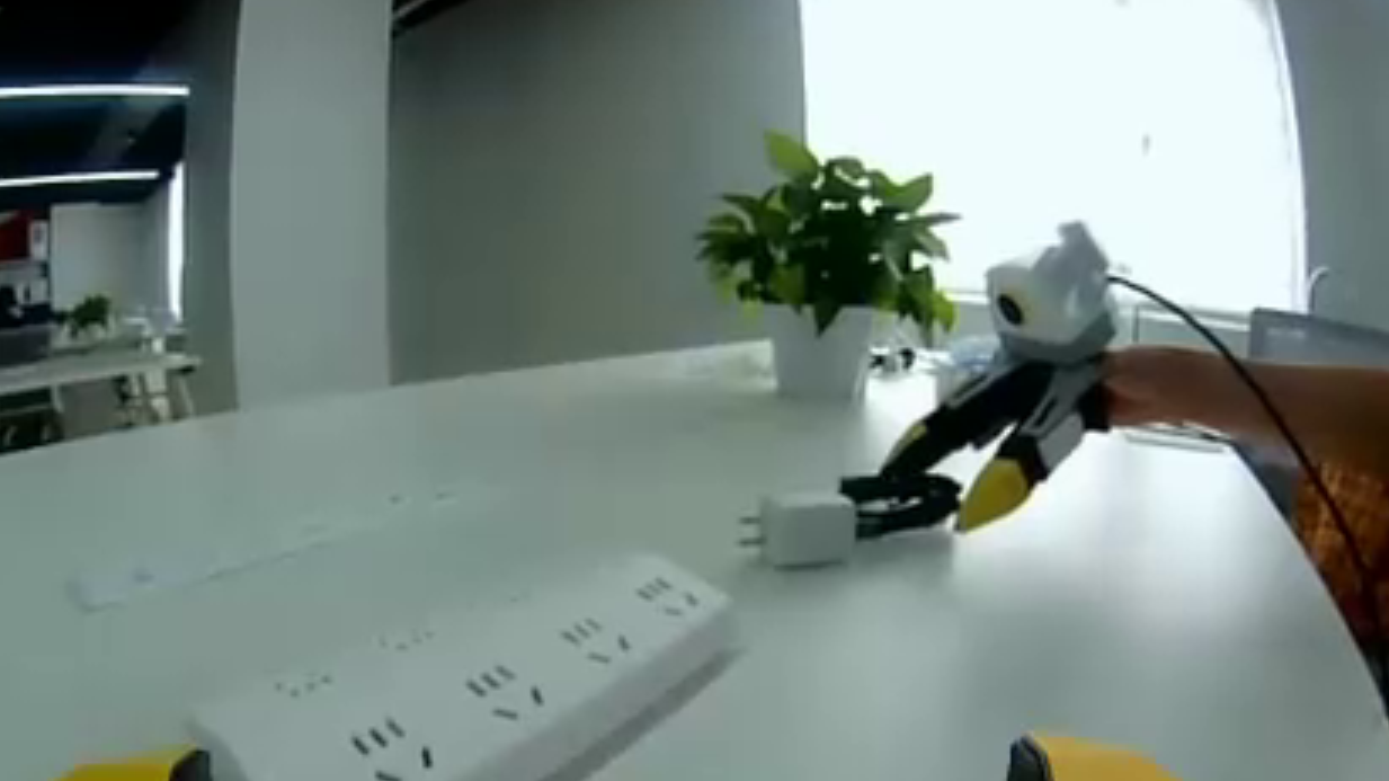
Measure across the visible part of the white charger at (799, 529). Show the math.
Actual size ≈ 5.7 cm
Edges: (754, 532), (856, 526)
Size in pixels = √((856 - 754)² + (532 - 526)²) = 102 px
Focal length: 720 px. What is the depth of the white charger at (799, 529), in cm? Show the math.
Depth = focal length × actual size / size in pixels = 720 × 5.7 / 102 = 40.2 cm
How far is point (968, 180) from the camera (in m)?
1.970
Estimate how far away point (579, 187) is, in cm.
298.6
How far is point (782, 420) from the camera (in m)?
0.790
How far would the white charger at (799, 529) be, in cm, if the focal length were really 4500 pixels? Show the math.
Depth = focal length × actual size / size in pixels = 4500 × 5.7 / 102 = 251.5 cm
